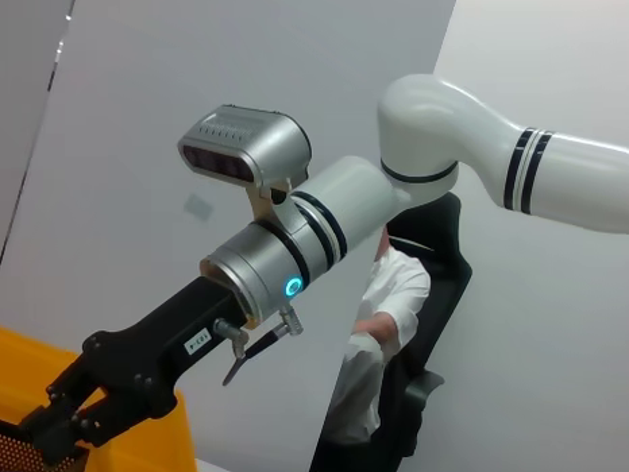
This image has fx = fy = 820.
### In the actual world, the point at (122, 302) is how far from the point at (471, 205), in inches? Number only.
76.3

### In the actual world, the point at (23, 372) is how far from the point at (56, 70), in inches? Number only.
15.1

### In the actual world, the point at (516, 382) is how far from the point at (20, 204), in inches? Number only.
84.5

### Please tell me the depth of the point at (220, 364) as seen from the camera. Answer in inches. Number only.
35.7

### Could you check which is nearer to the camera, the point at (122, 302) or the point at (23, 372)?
point at (23, 372)

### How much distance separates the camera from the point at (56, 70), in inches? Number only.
35.5

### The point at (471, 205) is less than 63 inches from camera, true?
Nope

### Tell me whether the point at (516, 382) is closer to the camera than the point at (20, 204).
Nope

